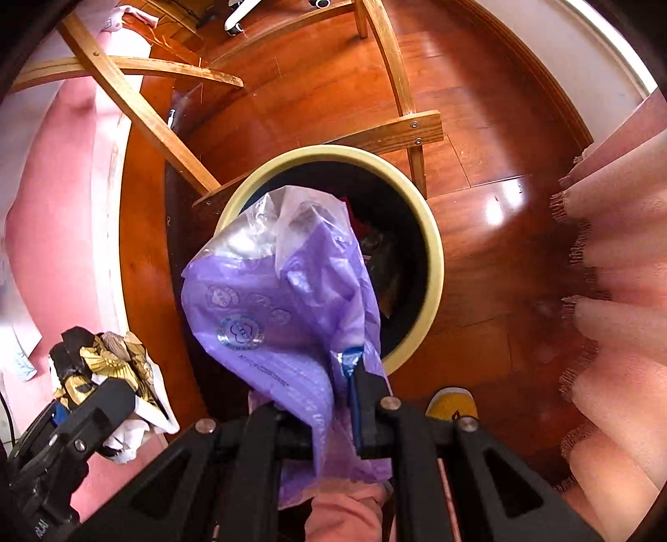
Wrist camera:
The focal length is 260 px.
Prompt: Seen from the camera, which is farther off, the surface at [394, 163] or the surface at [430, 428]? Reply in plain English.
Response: The surface at [394, 163] is more distant.

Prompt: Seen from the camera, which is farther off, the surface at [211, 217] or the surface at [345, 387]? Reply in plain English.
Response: The surface at [211, 217] is more distant.

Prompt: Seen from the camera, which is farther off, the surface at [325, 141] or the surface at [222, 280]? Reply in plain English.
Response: The surface at [325, 141] is more distant.

